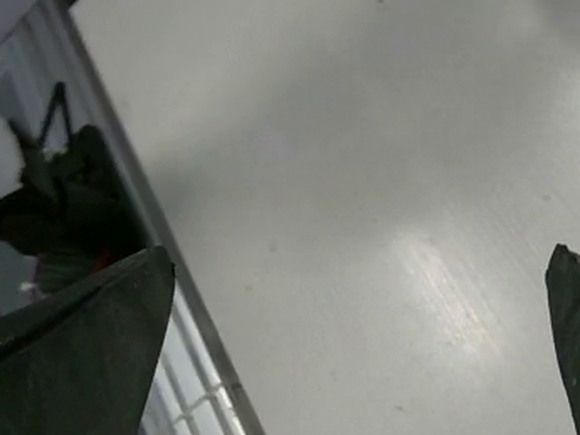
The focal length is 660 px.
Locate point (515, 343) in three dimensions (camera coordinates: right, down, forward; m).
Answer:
(0.149, 0.084, 0.425)

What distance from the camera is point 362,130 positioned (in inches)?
20.38

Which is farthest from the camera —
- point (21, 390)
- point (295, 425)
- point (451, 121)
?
point (295, 425)

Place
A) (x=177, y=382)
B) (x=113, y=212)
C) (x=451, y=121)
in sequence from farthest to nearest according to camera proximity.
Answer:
(x=113, y=212), (x=177, y=382), (x=451, y=121)

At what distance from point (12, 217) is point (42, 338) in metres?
0.472

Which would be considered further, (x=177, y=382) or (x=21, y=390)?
(x=177, y=382)

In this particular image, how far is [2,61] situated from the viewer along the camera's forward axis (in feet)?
2.627

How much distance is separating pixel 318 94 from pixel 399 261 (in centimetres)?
15.9

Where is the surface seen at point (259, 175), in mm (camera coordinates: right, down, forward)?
(-24, -36, 569)

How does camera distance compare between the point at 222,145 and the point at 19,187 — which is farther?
the point at 222,145

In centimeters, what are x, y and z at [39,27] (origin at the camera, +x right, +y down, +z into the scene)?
(-27.9, -21.4, 77.2)

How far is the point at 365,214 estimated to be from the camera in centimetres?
50.5

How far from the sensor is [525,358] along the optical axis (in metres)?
0.421

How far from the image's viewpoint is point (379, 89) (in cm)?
51.4

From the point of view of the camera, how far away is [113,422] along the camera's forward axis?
0.414ft

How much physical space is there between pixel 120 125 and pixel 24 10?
0.732ft

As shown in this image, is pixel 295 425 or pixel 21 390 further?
pixel 295 425

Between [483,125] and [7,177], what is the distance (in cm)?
35.1

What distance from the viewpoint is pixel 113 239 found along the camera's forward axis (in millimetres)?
632

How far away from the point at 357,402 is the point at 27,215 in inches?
11.55

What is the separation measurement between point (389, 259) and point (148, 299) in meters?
0.359

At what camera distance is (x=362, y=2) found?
53.6 cm

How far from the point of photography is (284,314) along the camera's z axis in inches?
21.00
